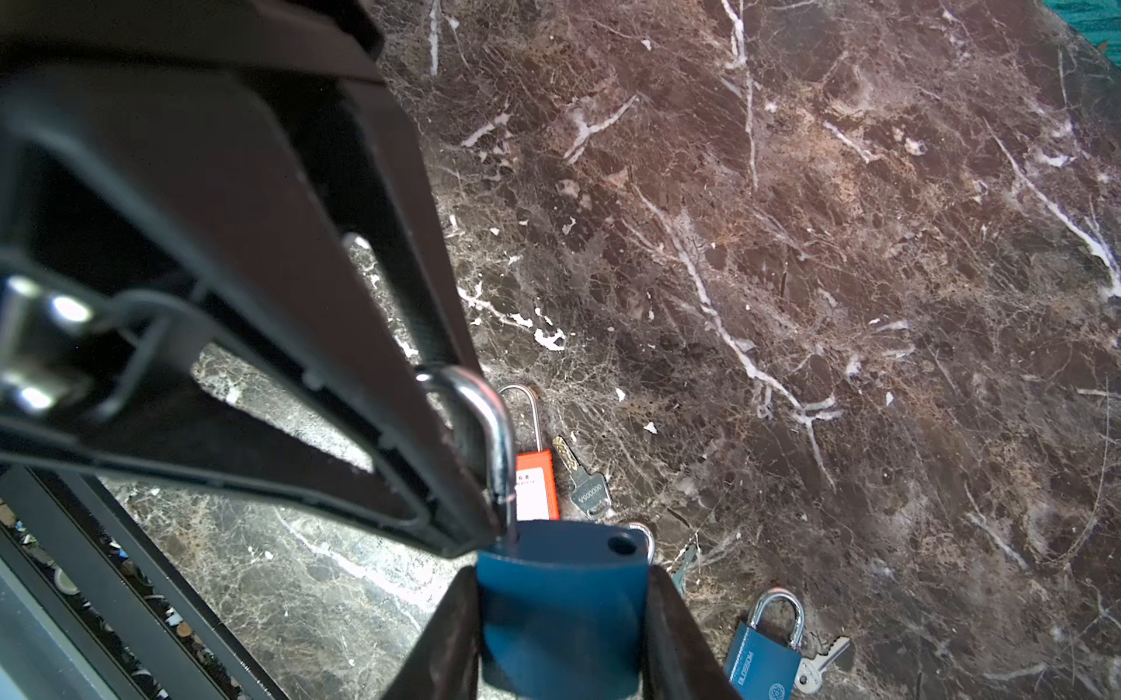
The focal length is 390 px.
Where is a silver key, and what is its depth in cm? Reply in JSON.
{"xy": [807, 664], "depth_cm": 24.0}
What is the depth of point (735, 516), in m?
0.250
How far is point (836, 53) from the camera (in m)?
0.295
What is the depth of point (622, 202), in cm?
27.3
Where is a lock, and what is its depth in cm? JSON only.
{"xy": [761, 667], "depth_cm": 22.6}
